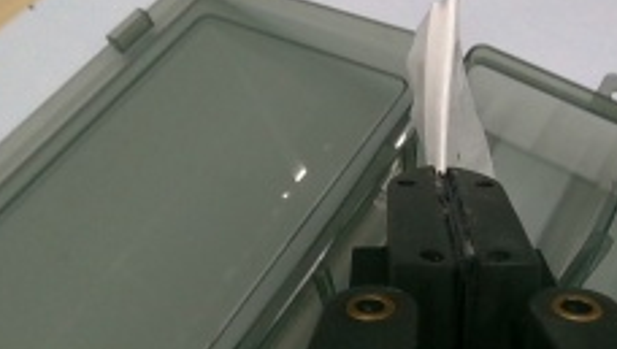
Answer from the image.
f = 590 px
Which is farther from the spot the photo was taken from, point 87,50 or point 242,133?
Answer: I think point 87,50.
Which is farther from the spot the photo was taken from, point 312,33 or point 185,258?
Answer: I think point 312,33.
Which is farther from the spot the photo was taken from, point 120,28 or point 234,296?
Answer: I think point 120,28.
